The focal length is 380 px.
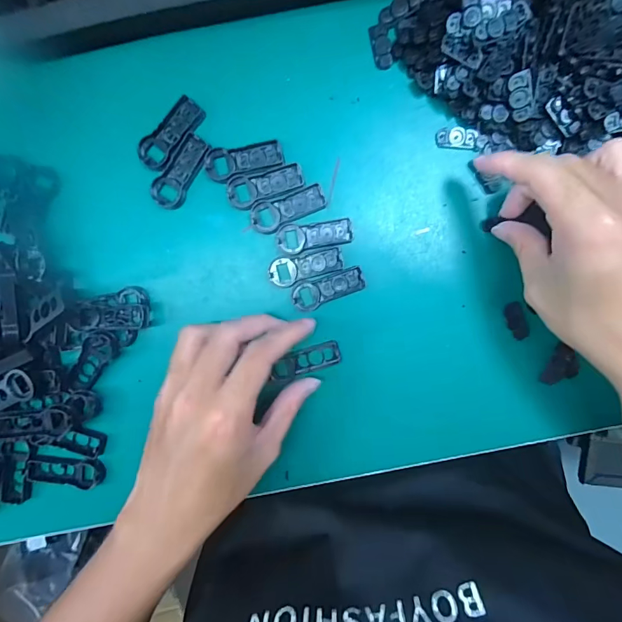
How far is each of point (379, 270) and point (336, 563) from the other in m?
0.194

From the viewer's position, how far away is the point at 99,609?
23.7 cm

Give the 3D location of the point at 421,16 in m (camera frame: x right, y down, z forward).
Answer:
(0.074, -0.198, 0.260)

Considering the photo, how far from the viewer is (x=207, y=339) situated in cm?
24.7

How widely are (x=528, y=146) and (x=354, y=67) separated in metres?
0.131

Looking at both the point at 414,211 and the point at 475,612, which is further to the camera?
the point at 414,211

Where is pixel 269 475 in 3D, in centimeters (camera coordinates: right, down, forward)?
(-3.3, 12.9, 29.9)

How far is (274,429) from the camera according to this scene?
0.259m

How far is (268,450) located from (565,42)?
0.321 meters

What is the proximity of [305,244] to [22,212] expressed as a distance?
19.9cm

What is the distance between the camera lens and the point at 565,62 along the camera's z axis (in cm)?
24.1

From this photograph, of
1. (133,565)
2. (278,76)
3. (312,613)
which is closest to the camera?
(312,613)

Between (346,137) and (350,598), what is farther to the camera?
(346,137)

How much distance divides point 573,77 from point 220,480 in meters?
0.331

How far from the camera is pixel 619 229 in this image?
0.606 ft

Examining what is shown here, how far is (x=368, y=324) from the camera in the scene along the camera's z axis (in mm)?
289

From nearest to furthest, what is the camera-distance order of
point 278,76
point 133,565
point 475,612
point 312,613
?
point 475,612, point 312,613, point 133,565, point 278,76

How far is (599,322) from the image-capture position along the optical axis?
0.201 meters

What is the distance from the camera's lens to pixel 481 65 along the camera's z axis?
0.246 metres

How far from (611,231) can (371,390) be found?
179mm

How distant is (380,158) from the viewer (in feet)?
0.902

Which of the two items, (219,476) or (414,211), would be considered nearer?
(219,476)

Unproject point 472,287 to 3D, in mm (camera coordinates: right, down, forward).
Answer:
(120, -18, 282)
